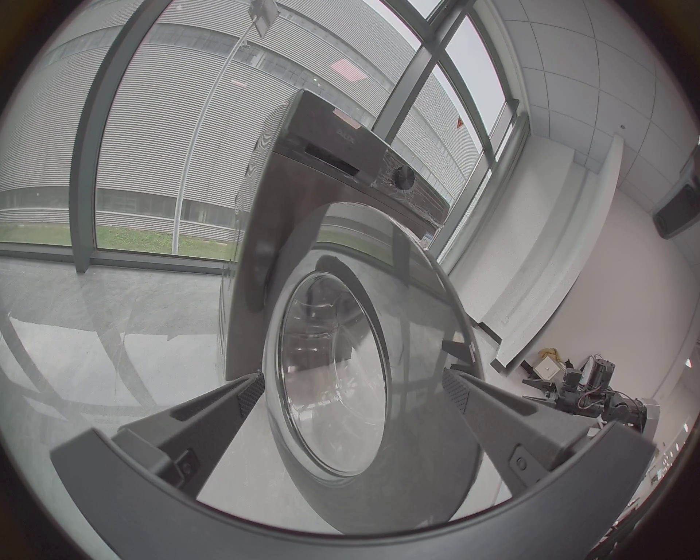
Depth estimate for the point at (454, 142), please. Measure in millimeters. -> Looks like 1372 millimeters.
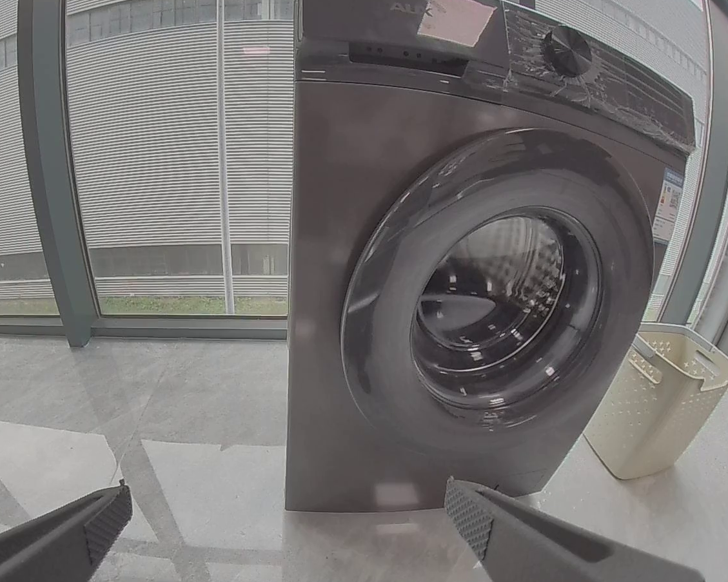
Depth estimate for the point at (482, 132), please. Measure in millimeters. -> Looks like 345 millimeters.
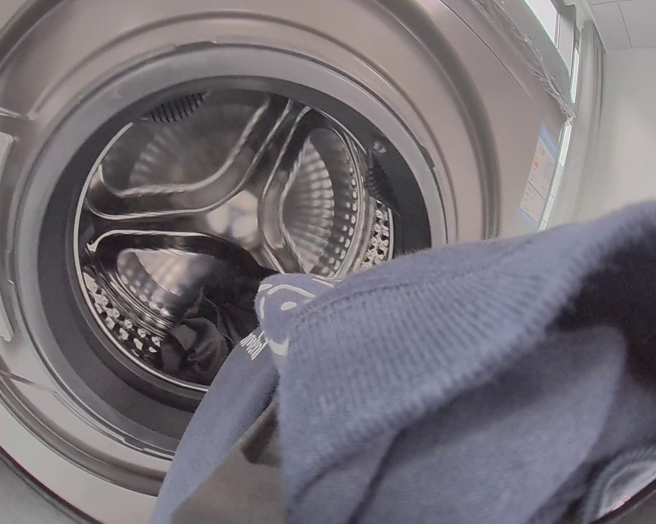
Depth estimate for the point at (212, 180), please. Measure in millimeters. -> Looks like 372 millimeters.
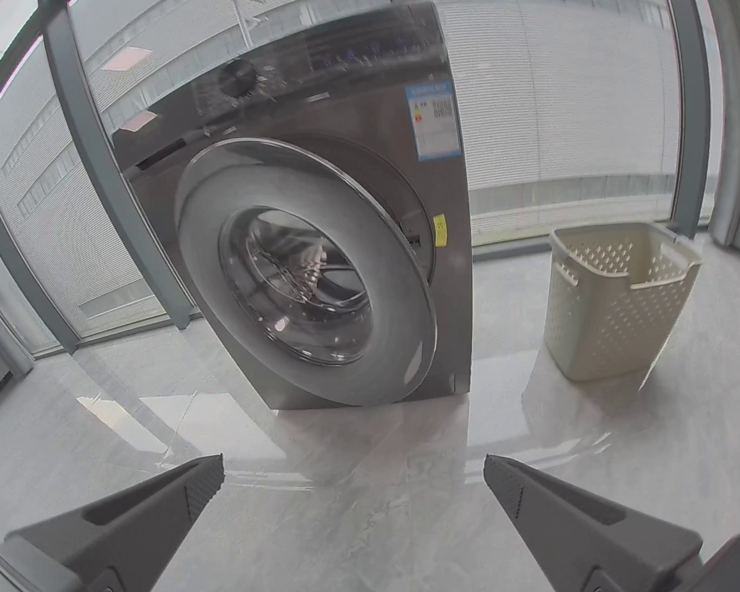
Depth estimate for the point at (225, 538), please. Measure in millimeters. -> Looks like 477 millimeters.
